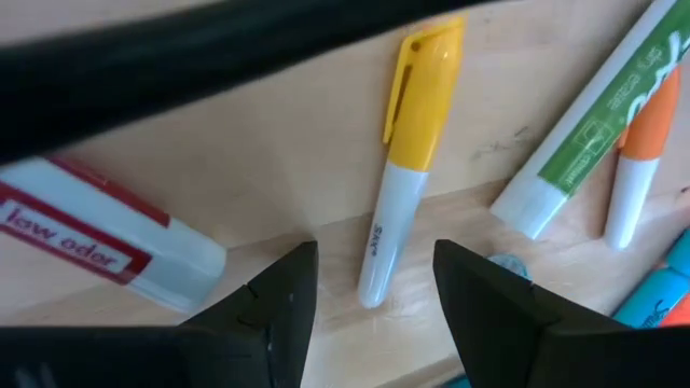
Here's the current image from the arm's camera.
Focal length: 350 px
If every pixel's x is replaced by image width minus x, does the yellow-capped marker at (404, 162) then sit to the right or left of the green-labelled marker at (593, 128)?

right

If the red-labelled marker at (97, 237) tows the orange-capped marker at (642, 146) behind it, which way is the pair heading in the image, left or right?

left

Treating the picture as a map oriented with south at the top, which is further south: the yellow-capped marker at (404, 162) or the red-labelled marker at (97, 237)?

the yellow-capped marker

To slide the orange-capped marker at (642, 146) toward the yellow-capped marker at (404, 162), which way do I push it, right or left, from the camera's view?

left

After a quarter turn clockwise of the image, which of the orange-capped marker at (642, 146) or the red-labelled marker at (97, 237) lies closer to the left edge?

the red-labelled marker

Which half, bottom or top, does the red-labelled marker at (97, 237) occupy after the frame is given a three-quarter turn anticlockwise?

top

